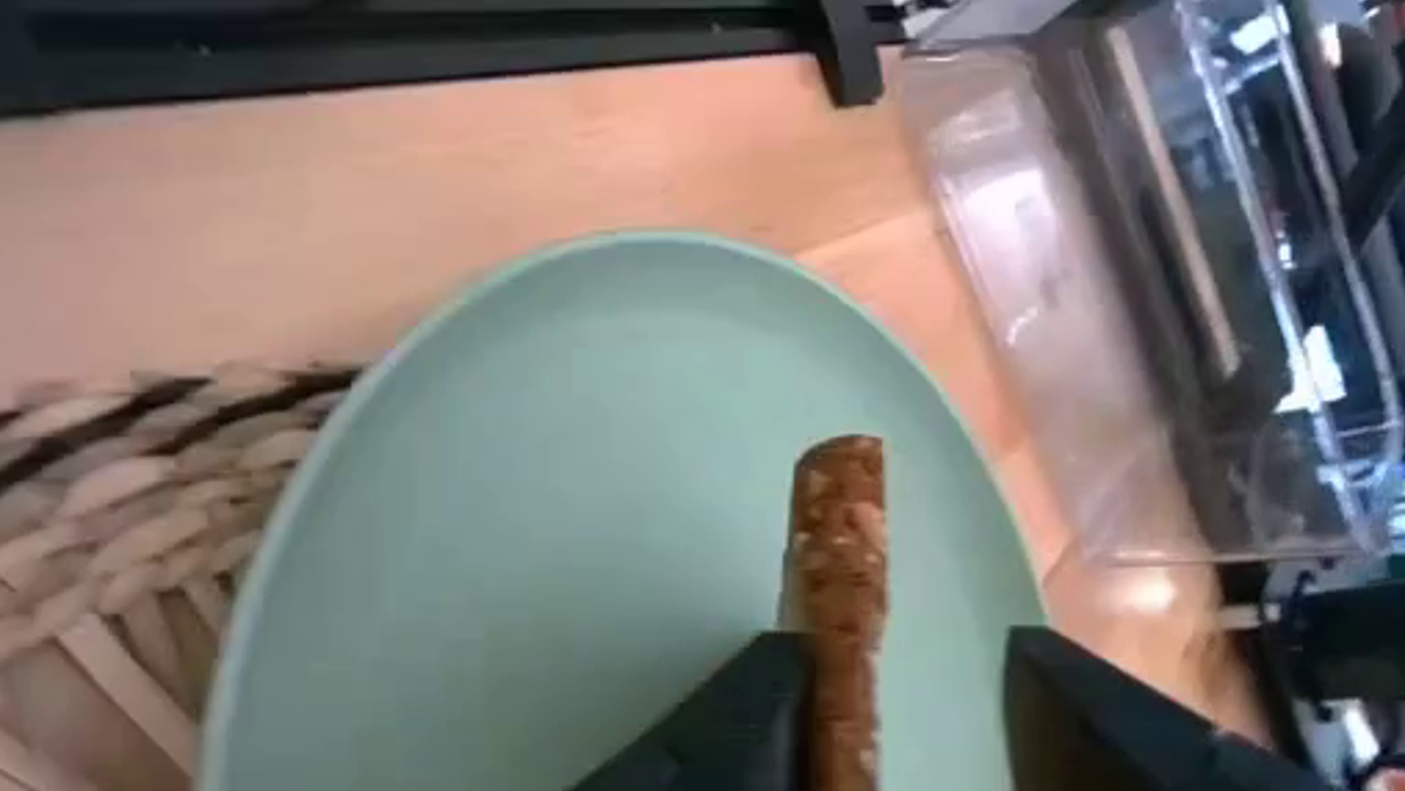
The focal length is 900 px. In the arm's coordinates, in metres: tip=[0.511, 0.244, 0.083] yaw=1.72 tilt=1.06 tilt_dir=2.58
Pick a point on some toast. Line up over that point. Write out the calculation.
Toast: pixel (839, 593)
Where the gripper would land: (565, 701)
Gap right in the picture ~ -0.015 m, ignoring height (the point only appears right of the landing spot because of the viewpoint)
Gap up in the picture ~ 0.004 m
Picture right, in the arm's axes = (cos(yaw), sin(yaw)) = (cos(1.72), sin(1.72)) = (-0.149, 0.989)
Picture up, in the arm's axes = (-sin(yaw), cos(yaw)) = (-0.989, -0.149)
Move = gap right * picture right + gap up * picture up = -0.015 * (-0.149, 0.989) + 0.004 * (-0.989, -0.149) = (-0.002, -0.015) m
Goal = tip + move = (0.511, 0.244) + (-0.002, -0.015) = (0.509, 0.229) m
Length of the move = sqrt((-0.002)**2 + (-0.015)**2) = 0.015 m
Lined up before moving (within 0.02 m)? 0.015 < 0.02, so yes
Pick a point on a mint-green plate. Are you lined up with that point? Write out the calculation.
Mint-green plate: pixel (507, 493)
Where the gripper would land: (565, 701)
Gap right in the picture ~ -0.017 m
Gap up in the picture ~ 0.033 m
Picture right, in the arm's axes = (cos(yaw), sin(yaw)) = (cos(1.72), sin(1.72)) = (-0.149, 0.989)
Picture up, in the arm's axes = (-sin(yaw), cos(yaw)) = (-0.989, -0.149)
Move = gap right * picture right + gap up * picture up = -0.017 * (-0.149, 0.989) + 0.033 * (-0.989, -0.149) = (-0.030, -0.022) m
Goal = tip + move = (0.511, 0.244) + (-0.030, -0.022) = (0.481, 0.222) m
Length of the move = sqrt((-0.030)**2 + (-0.022)**2) = 0.037 m
Lined up (within 0.02 m)? 0.037 >= 0.02, so no
